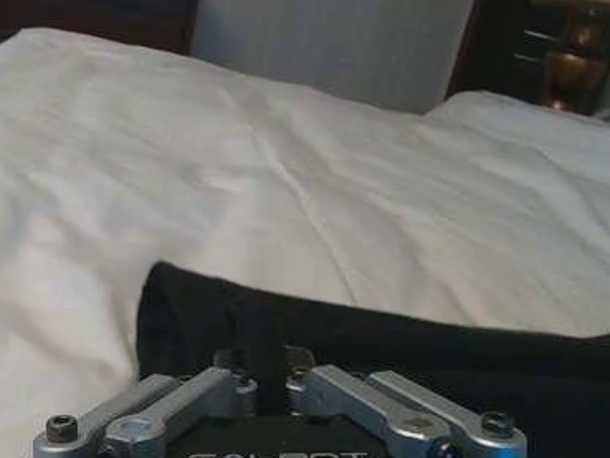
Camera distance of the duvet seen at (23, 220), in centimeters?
38.1 centimeters.
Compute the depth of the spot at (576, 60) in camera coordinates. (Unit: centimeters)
249.2 centimeters.
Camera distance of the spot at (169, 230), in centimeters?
43.2 centimeters.
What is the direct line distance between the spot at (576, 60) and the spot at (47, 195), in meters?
2.440 meters.
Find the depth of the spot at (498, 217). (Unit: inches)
27.4 inches.
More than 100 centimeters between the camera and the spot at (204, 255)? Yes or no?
No.
